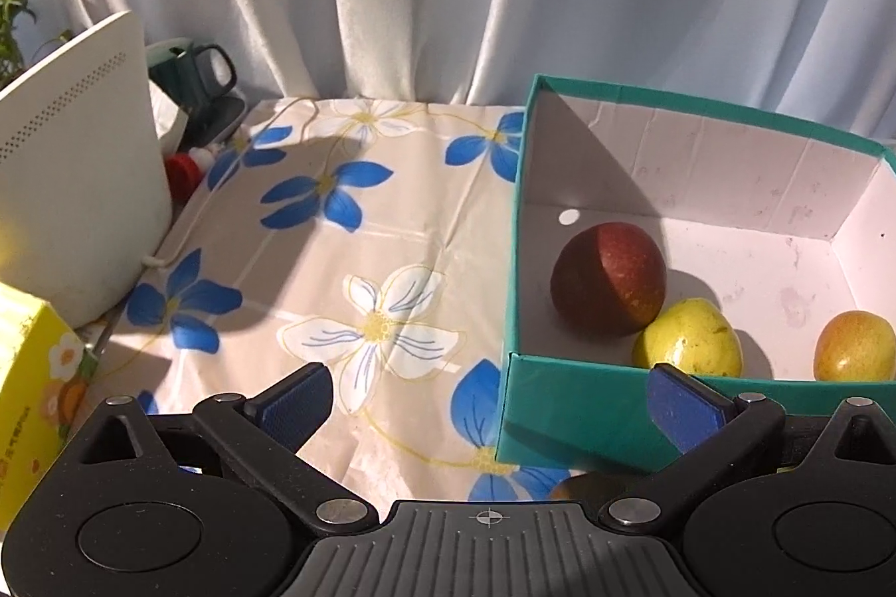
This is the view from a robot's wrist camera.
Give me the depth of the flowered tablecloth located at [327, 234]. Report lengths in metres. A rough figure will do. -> about 0.35 m
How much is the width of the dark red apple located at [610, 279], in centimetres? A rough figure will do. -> about 6 cm
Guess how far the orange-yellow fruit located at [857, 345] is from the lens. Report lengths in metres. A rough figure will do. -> about 0.23 m
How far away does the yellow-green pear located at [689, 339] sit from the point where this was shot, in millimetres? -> about 231 mm
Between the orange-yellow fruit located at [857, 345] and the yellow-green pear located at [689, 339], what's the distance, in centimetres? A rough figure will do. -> about 12 cm
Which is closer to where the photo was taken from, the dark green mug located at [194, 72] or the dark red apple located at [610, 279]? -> the dark red apple
